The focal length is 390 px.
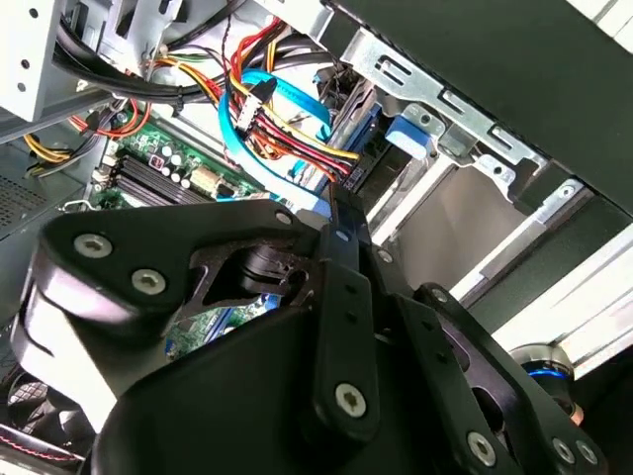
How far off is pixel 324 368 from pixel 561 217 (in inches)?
5.01

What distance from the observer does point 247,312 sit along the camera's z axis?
15.82 inches

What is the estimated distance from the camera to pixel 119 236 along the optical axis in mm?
76

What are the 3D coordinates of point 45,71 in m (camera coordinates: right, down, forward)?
(-0.108, -0.065, 0.155)

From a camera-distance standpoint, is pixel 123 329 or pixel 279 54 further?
pixel 279 54

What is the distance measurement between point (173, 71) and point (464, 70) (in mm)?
249

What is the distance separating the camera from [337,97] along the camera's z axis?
244mm

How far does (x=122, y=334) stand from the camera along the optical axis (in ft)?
0.225

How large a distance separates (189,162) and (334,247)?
0.244 m

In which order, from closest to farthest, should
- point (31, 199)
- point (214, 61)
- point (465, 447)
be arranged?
1. point (465, 447)
2. point (214, 61)
3. point (31, 199)

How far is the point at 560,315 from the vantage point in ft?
1.242

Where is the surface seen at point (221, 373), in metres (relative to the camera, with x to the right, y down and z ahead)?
(-0.016, 0.023, 0.066)

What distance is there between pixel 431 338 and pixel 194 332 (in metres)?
0.381

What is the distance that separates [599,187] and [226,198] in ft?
0.844

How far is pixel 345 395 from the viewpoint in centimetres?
6.5

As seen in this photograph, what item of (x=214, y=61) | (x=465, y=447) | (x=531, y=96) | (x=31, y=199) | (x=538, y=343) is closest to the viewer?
(x=465, y=447)

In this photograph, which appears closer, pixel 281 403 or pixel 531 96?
pixel 281 403

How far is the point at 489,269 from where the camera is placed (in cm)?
16.7

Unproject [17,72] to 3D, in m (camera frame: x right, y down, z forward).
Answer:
(-0.118, -0.064, 0.153)

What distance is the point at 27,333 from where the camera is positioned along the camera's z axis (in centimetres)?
7.6

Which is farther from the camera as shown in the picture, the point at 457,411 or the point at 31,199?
the point at 31,199

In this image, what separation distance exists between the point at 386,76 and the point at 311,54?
0.346 feet

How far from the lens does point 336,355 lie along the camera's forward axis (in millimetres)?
71
